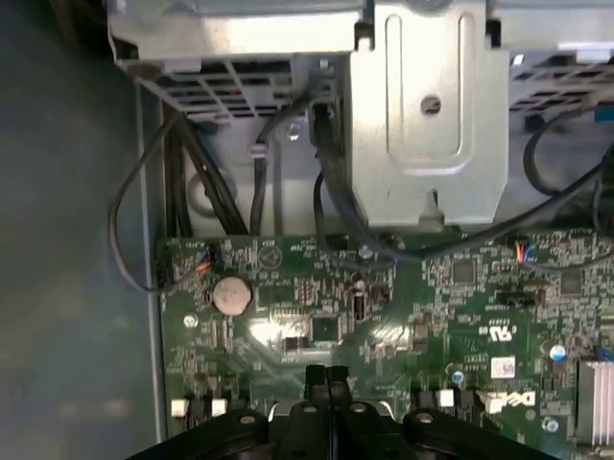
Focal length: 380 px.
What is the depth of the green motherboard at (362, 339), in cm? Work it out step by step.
True span ≈ 23.3 cm
Opposite edges: (162, 327), (593, 353)
Span in the image = √((593 − 162)² + (353 − 327)²) = 432 px
Distance from the camera = focal length × true span ÷ span in the image = 380 × 23.3 ÷ 432 = 20.5 cm
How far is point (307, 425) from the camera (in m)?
0.106
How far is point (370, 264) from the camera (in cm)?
20.1
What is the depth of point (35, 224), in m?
0.114
